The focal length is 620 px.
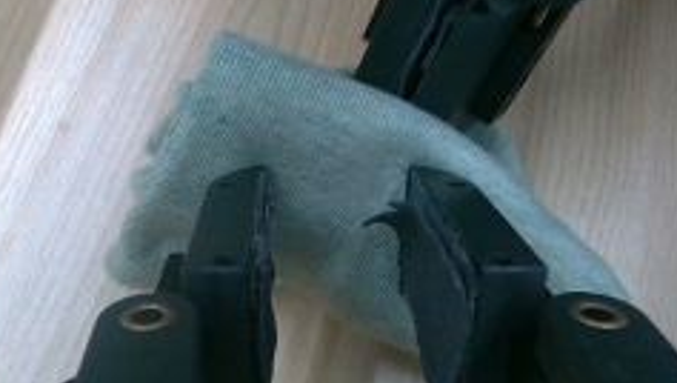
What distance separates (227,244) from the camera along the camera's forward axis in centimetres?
7.8

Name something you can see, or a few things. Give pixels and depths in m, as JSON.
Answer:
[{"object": "small grey-green cloth", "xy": [332, 181], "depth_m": 0.098}]

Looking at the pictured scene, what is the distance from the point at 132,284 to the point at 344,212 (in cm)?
4.5

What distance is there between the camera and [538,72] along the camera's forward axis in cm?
15.8

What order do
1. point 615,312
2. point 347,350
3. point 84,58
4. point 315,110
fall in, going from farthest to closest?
point 84,58 > point 347,350 > point 315,110 > point 615,312

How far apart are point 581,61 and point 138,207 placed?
11.4 cm

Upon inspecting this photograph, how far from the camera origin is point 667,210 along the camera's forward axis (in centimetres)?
14.6

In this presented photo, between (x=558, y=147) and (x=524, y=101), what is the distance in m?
0.014

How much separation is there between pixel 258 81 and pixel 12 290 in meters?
0.081

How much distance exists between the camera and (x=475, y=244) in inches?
3.02

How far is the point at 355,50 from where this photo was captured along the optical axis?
15.8 centimetres

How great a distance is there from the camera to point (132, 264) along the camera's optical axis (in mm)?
110

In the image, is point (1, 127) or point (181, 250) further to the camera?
point (1, 127)

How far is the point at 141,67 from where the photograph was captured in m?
0.154

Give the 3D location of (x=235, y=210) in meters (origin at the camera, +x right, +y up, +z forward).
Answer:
(-0.014, -0.003, 0.086)

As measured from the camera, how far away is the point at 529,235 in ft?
0.316

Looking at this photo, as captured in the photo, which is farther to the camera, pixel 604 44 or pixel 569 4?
pixel 604 44

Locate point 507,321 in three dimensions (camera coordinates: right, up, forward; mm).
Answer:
(20, -16, 75)
